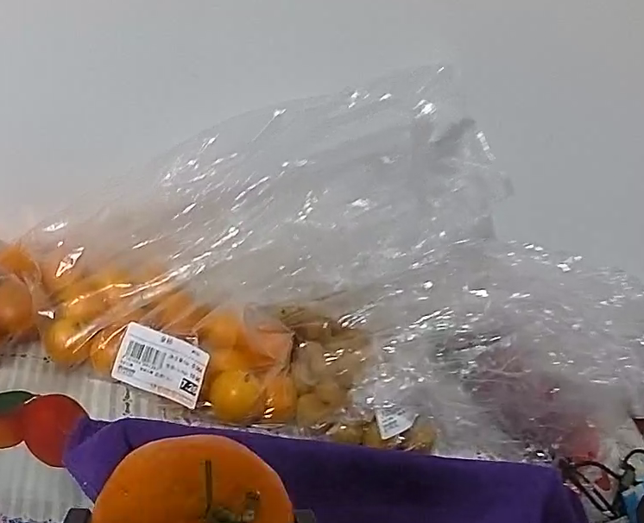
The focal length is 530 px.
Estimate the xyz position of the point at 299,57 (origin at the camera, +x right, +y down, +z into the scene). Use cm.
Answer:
(-0.8, -13.3, 32.8)

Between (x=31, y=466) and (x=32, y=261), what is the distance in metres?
0.140

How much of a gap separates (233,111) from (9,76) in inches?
5.69

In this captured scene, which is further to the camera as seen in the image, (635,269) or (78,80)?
(635,269)

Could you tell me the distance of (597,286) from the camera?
288 mm

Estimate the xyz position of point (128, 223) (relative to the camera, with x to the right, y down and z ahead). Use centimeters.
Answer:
(-10.6, -2.3, 28.4)

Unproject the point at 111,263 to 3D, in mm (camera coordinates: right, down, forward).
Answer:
(-120, -1, 291)

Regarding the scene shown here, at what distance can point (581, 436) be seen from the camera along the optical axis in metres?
0.421

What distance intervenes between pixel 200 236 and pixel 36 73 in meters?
0.149

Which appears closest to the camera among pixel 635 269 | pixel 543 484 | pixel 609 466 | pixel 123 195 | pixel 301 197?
pixel 123 195

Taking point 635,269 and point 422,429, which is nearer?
point 422,429

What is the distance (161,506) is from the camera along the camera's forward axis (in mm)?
86

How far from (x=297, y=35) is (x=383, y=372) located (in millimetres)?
220

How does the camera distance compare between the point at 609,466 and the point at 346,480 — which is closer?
the point at 346,480

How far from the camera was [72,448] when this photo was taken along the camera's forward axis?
25.0cm

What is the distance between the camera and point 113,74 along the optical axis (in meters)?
0.301

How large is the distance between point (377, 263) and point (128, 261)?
15.6 cm

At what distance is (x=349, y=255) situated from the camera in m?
0.343

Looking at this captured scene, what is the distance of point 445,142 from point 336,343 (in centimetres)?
16.9

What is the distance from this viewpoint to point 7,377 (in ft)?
0.908

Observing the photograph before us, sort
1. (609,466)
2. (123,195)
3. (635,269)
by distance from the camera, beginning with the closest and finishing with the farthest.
(123,195) → (609,466) → (635,269)

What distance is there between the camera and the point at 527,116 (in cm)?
39.1

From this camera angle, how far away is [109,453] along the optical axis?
0.228 metres
